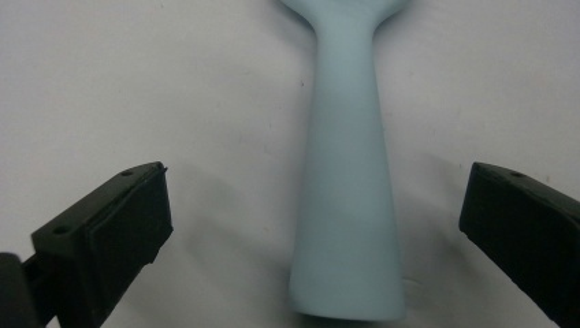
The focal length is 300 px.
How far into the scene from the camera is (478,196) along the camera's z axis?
0.258 ft

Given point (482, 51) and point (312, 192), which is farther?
point (482, 51)

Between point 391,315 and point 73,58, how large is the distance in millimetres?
157

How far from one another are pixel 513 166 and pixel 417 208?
4.0cm

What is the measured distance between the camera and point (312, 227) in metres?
0.09

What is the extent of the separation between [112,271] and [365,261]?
6.1 cm

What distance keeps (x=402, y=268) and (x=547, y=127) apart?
80 millimetres

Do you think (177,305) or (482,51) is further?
(482,51)

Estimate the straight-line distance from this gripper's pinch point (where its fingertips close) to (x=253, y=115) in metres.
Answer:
0.04

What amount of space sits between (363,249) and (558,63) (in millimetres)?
120

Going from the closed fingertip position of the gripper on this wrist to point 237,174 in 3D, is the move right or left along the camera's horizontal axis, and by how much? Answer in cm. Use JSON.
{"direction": "left", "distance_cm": 2.8}

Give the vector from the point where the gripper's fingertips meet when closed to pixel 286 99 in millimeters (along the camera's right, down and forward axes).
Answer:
(-10, -33, 7)

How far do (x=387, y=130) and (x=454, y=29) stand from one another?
6.1cm

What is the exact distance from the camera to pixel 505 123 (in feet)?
0.38

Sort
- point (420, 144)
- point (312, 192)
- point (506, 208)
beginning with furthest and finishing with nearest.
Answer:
point (420, 144), point (312, 192), point (506, 208)

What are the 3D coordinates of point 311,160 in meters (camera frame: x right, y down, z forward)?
(0.007, -0.001, 0.096)

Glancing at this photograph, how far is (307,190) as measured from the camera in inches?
3.57

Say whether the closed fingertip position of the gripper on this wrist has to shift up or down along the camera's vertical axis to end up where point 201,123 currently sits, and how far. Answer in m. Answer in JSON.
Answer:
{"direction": "up", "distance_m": 0.022}

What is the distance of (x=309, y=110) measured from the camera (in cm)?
11.8

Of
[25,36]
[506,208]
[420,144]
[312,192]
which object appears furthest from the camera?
[25,36]

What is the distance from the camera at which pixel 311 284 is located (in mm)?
81

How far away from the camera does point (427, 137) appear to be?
0.11 m

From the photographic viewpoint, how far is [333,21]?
11.3 cm

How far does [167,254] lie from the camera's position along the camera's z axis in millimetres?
100

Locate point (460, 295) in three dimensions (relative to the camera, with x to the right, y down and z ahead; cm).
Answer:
(5.5, 4.2, 9.5)

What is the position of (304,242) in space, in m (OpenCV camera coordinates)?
(0.004, 0.023, 0.086)
